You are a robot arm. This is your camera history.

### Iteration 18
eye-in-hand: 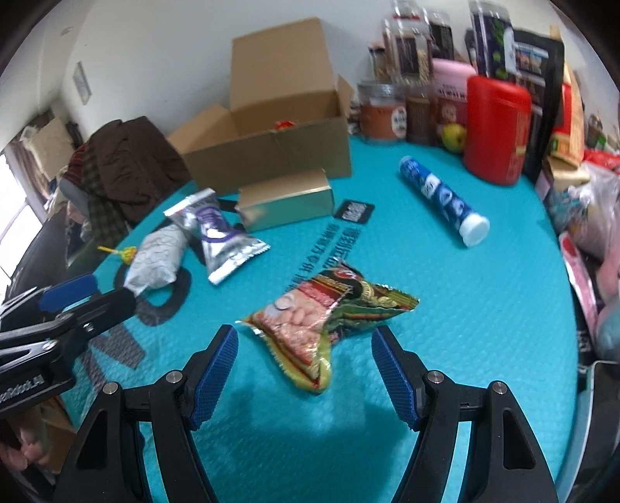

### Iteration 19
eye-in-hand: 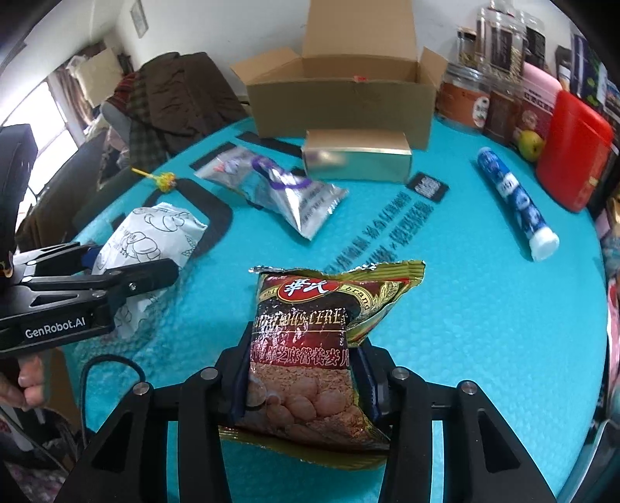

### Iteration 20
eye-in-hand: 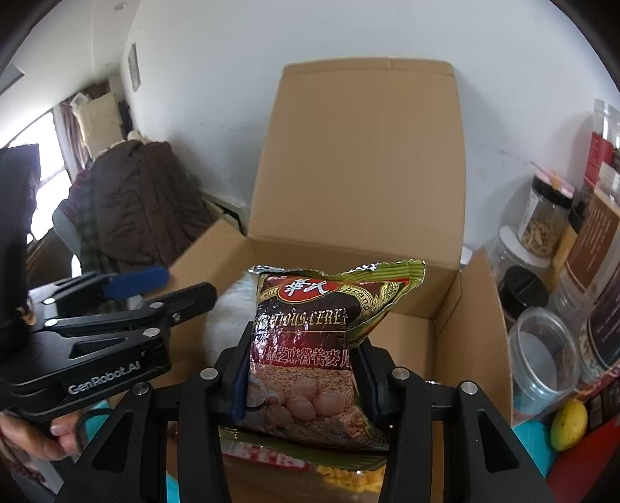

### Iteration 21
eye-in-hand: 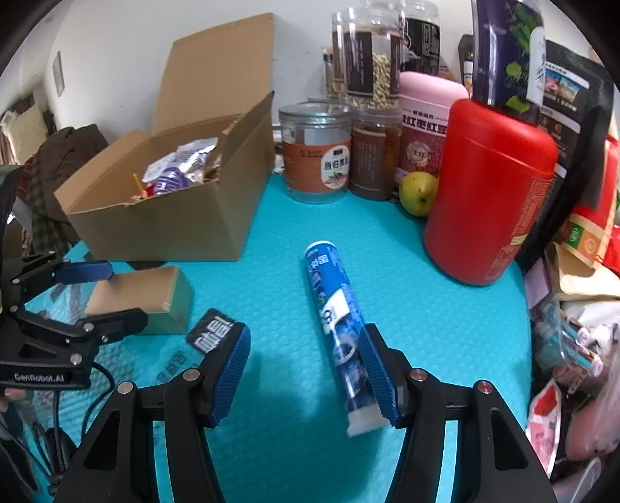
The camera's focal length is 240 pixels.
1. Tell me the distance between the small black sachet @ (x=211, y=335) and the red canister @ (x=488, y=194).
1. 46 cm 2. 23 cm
2.
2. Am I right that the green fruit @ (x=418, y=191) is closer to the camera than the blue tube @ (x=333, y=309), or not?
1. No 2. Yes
1.
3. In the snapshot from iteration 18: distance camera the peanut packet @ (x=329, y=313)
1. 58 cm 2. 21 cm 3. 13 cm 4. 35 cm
3.
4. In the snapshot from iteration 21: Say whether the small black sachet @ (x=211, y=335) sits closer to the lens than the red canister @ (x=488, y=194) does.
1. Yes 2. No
2.
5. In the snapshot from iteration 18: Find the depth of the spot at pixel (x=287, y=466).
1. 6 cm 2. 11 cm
2.
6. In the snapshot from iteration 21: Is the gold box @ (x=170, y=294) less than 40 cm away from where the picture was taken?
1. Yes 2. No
1.
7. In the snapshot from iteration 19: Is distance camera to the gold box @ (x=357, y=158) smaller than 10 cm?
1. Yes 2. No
2.
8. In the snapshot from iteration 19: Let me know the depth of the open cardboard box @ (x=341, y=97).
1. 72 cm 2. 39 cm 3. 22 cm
3.
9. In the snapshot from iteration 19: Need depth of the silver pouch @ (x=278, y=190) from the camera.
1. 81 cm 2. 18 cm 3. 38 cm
2.
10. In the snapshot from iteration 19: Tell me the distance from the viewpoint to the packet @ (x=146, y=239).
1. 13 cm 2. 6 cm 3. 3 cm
1.
